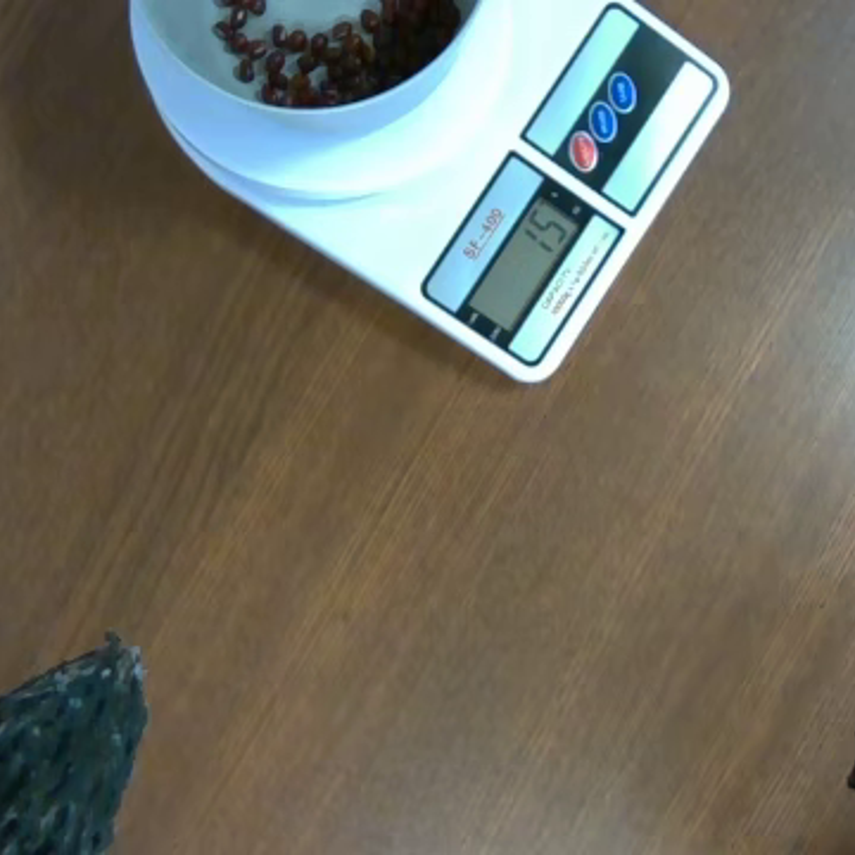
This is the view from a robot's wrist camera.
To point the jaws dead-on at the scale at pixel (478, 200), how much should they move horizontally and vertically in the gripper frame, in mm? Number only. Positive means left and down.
14, -19
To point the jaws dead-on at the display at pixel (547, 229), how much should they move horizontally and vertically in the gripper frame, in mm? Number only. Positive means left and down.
-13, -8
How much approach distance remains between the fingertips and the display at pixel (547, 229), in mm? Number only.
241
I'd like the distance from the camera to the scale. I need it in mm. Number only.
304
